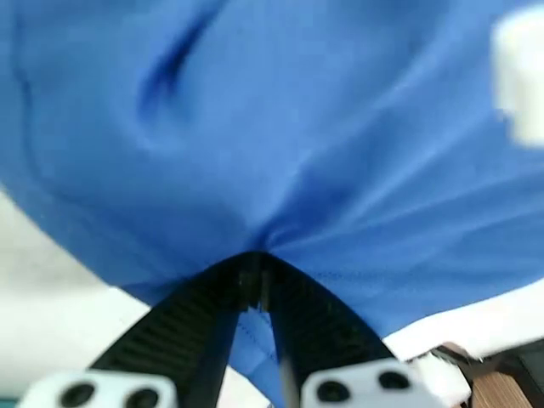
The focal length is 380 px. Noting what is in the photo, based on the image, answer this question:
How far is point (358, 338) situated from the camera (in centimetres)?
8.8

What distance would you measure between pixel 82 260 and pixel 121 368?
0.03 meters

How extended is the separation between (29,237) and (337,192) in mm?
80

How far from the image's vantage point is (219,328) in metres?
0.10

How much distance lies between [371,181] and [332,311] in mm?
40

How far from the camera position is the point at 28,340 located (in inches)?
4.52

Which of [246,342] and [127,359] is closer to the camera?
[127,359]

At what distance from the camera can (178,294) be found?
102mm

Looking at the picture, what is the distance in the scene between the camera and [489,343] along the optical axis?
0.668 feet

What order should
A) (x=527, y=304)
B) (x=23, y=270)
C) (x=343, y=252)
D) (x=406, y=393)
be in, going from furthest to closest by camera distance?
(x=527, y=304)
(x=343, y=252)
(x=23, y=270)
(x=406, y=393)

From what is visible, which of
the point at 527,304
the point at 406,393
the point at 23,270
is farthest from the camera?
the point at 527,304

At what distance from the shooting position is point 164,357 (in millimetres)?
84

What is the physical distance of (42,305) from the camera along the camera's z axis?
105 mm

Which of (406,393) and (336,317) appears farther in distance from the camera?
(336,317)

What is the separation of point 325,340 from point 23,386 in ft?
0.37

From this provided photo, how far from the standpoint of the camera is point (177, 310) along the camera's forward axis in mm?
97

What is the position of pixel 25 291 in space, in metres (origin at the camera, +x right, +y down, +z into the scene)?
(-0.063, 0.023, 0.099)

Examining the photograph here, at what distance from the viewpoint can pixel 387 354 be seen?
83 mm

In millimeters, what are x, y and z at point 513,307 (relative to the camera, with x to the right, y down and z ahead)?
(111, 47, 175)

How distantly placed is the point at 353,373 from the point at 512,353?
0.661 feet

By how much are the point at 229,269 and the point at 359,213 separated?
0.04 m

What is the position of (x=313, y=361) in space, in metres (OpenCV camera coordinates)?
(0.009, 0.034, 0.083)

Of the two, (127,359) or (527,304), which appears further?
(527,304)
